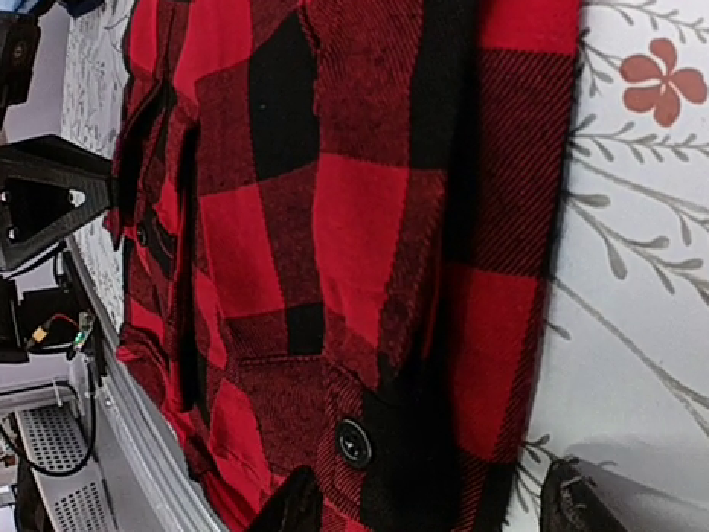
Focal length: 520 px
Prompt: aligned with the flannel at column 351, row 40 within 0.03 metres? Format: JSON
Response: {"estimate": false}

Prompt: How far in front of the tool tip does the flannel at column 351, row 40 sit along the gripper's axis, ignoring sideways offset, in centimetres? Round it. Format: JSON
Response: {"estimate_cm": 5}

